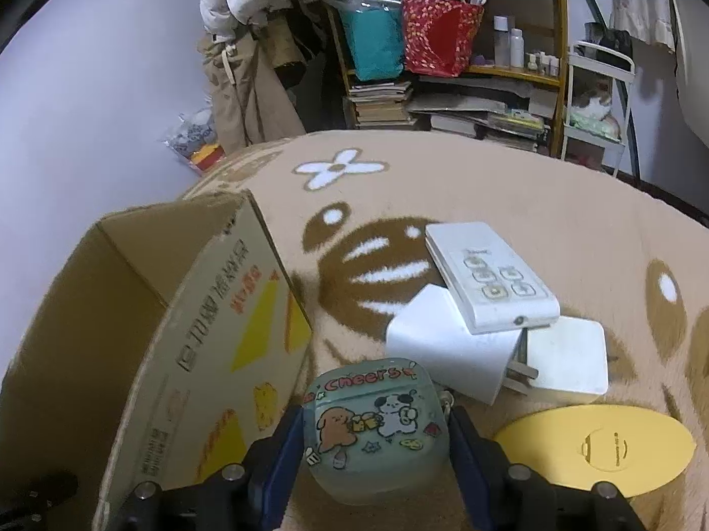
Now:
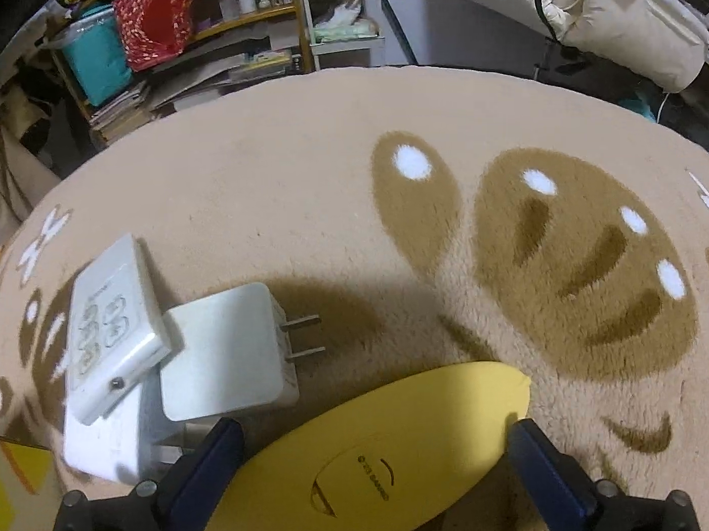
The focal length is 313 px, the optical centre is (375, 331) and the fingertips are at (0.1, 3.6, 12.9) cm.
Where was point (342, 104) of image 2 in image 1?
[628, 219]
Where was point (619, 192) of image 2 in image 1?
out of view
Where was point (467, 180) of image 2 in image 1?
[691, 314]
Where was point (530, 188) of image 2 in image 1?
out of view
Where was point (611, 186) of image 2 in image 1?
out of view
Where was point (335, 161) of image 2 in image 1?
[627, 262]
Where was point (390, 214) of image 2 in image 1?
[652, 313]
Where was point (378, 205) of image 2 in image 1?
[646, 304]
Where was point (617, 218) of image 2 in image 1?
out of view
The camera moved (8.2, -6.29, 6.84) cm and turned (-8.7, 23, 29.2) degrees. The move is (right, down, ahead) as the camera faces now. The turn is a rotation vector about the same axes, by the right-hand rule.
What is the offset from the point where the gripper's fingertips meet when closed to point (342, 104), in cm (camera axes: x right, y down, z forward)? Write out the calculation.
In image 1: (628, 219)
Lens distortion: too large to triangulate
Estimated depth ≈ 18.3 cm
Right of the camera ≈ -2.4 cm
Down from the camera ≈ -16.5 cm
From the fingertips = (right, down, depth) - fingertips = (-2.4, -16.5, 18.3) - (0.1, 3.6, 12.9) = (-2.5, -20.1, 5.4) cm
Would the fingertips close on that exact spot? no
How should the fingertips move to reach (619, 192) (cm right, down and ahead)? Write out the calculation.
In image 1: out of view, so can't triangulate
Estimated depth ≈ 14.9 cm
Right of the camera ≈ 16.7 cm
Down from the camera ≈ -9.6 cm
From the fingertips = (right, down, depth) - fingertips = (16.7, -9.6, 14.9) - (0.1, 3.6, 12.9) = (16.6, -13.2, 2.0) cm
Would the fingertips close on that exact spot? no
